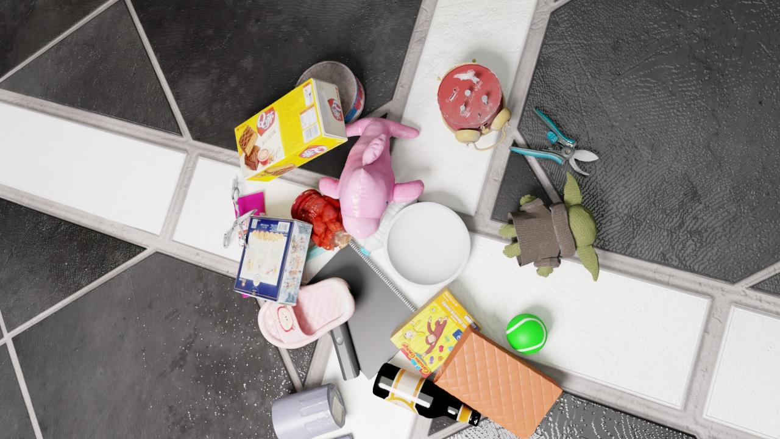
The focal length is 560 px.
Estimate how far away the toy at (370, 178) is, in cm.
95.1
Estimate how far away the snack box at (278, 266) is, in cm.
99.7
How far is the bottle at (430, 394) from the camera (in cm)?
93.9
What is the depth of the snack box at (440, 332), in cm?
94.9
